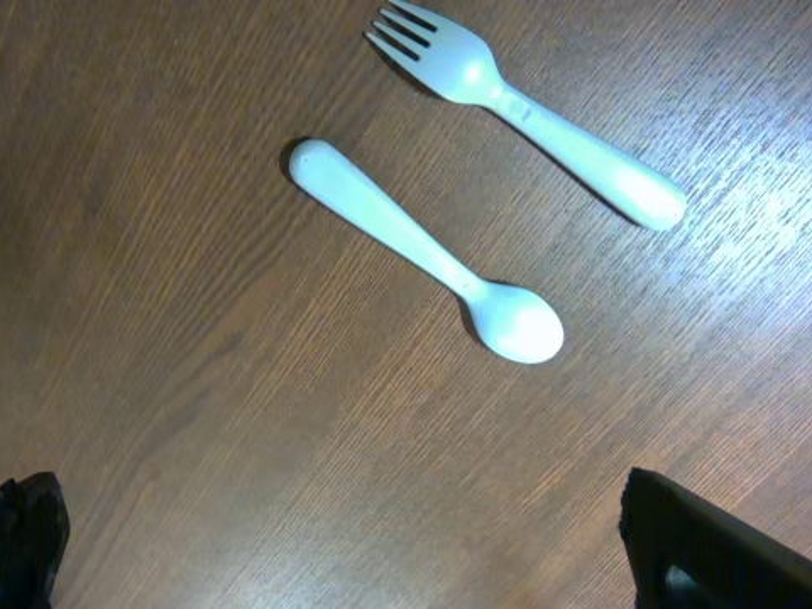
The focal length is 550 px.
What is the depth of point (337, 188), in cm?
24.2
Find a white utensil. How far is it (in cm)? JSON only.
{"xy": [516, 322], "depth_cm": 26.0}
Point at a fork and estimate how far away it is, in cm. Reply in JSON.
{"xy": [445, 56], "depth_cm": 22.0}
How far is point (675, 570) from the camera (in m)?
0.076
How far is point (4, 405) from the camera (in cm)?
28.7
